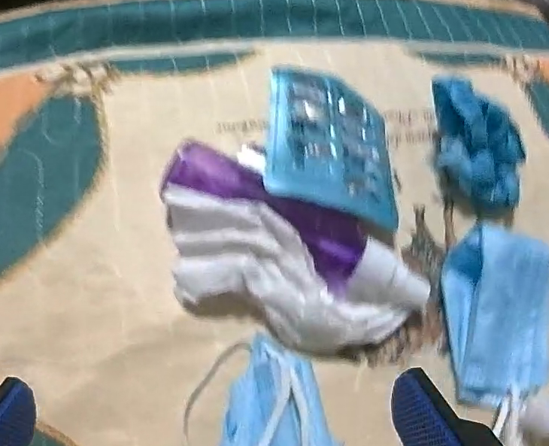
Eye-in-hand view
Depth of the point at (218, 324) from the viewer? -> 190 mm
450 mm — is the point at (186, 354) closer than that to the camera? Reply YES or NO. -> YES
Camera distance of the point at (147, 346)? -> 180 mm
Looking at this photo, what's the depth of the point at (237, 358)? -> 185 mm
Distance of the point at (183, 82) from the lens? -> 251 mm
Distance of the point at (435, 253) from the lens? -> 228 mm
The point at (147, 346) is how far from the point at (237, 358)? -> 37 mm
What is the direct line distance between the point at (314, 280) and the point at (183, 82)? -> 139 mm
